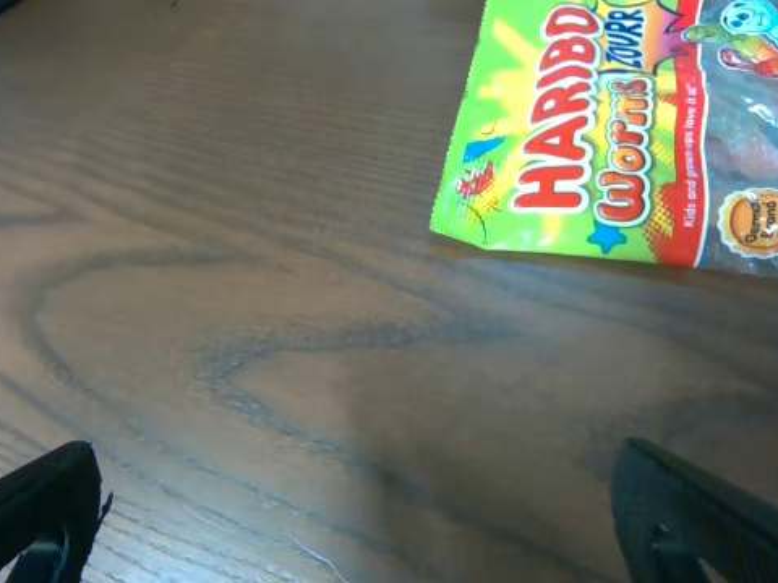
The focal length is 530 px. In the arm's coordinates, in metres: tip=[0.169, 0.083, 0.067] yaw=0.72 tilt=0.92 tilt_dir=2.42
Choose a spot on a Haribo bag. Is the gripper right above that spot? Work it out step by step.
Haribo bag: pixel (660, 138)
Going straight down, the gripper lands at: (389, 517)
Gap right in the picture ≈ 0.103 m
Gap up in the picture ≈ 0.122 m
Picture right, in the arm's axes = (cos(yaw), sin(yaw)) = (cos(0.72), sin(0.72)) = (0.752, 0.659)
Picture up, in the arm's axes = (-sin(yaw), cos(yaw)) = (-0.659, 0.752)
Move = gap right × picture right + gap up × picture up = 0.103 × (0.752, 0.659) + 0.122 × (-0.659, 0.752) = (-0.003, 0.160) m
Goal = tip + move = (0.169, 0.083) + (-0.003, 0.160) = (0.166, 0.243) m
Distance to move = √((-0.003)² + 0.160²) = 0.160 m
Lined up (within 0.02 m)? 0.160 ≥ 0.02, so no
